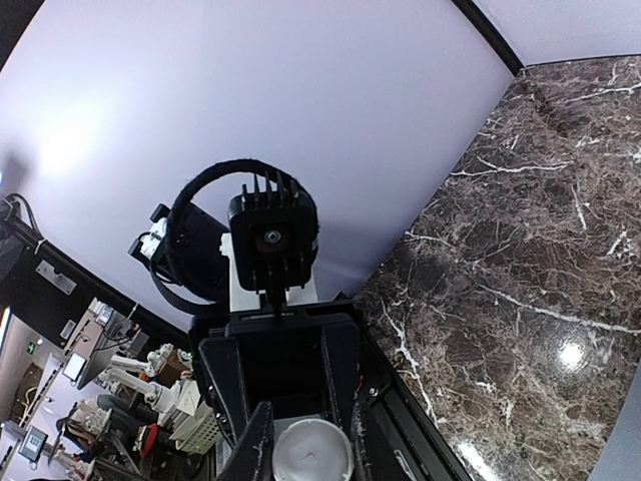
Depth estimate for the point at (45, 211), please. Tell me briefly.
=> Depth: 56.7 centimeters.
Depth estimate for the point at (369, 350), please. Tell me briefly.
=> Depth: 56.0 centimeters.
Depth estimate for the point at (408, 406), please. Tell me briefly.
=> Depth: 43.2 centimeters.
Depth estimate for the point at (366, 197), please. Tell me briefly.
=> Depth: 70.6 centimeters.
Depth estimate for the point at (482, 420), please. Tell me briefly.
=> Depth: 32.8 centimeters.
